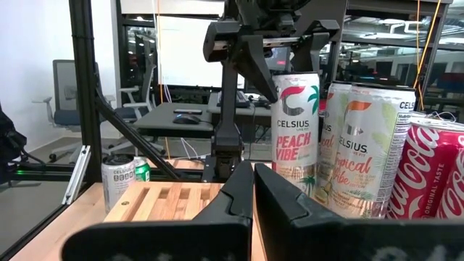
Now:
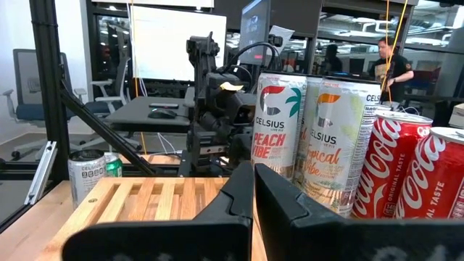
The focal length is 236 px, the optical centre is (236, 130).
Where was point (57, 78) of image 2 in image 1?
[92, 86]
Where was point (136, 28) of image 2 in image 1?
[162, 37]
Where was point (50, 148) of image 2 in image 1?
[84, 152]
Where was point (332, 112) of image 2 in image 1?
[362, 119]
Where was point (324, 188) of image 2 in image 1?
[354, 197]
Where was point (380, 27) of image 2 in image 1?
[410, 28]
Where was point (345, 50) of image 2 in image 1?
[371, 53]
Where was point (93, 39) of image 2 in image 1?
[122, 48]
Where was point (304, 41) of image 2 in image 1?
[328, 45]
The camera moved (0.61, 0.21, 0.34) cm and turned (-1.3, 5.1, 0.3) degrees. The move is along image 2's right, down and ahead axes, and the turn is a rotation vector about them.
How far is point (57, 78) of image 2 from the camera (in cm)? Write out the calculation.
Match in image 1: (92, 86)
Lens distortion: small
Without the rotation = (92, 86) rotated by (1.3, -5.1, -0.3) degrees = (60, 78)
Parallax in x = 60 - 57 = 3 px, too small to triangulate
Depth by eye ≈ 55.8 cm
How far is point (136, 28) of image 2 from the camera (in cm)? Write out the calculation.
Match in image 1: (162, 37)
Lens distortion: small
Without the rotation = (162, 37) rotated by (1.3, -5.1, -0.3) degrees = (137, 28)
Parallax in x = 137 - 136 = 1 px, too small to triangulate
Depth by eye ≈ 327.6 cm
